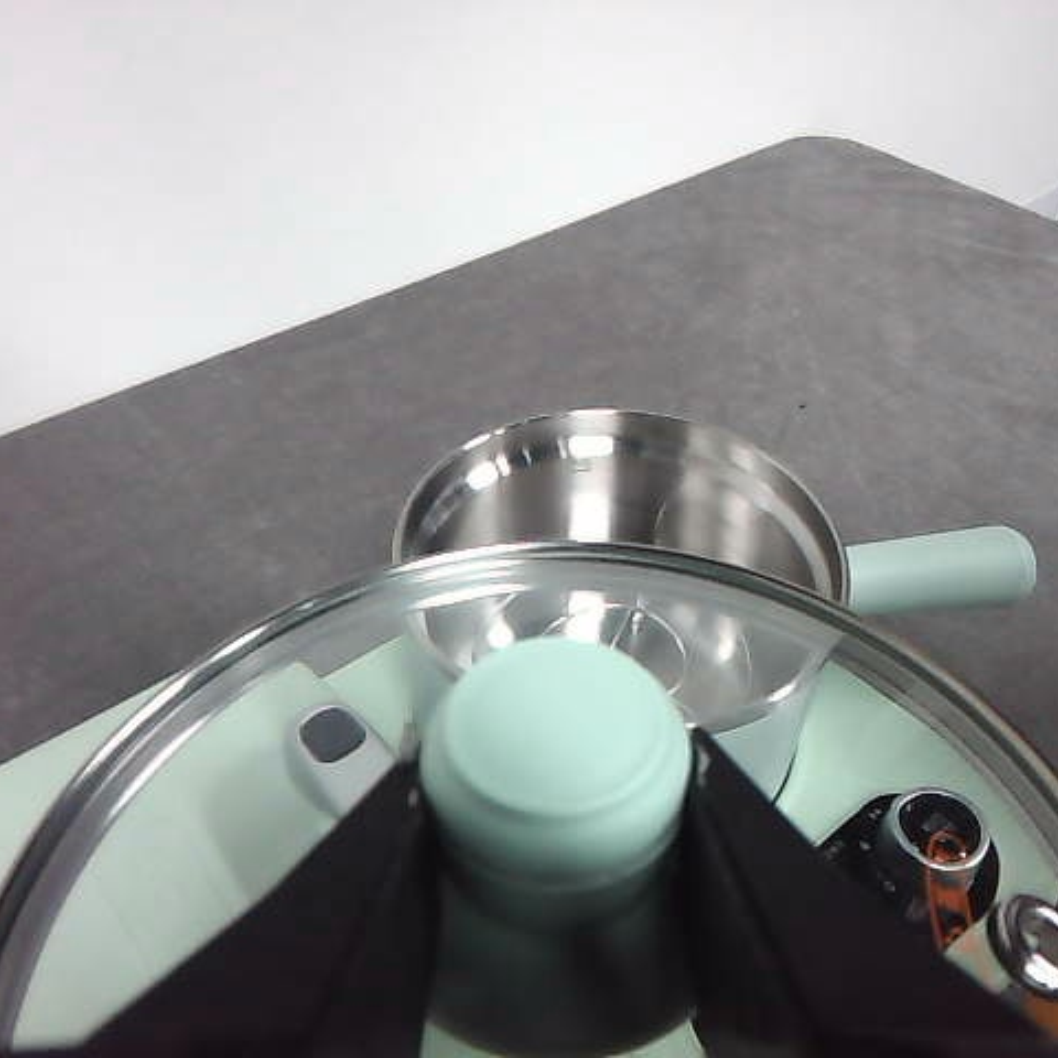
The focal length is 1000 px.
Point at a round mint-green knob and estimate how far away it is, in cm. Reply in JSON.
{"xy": [554, 754], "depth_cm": 10.4}
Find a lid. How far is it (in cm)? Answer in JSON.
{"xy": [236, 770], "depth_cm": 16.0}
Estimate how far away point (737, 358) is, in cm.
68.3
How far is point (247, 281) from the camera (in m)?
0.66
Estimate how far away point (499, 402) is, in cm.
64.1
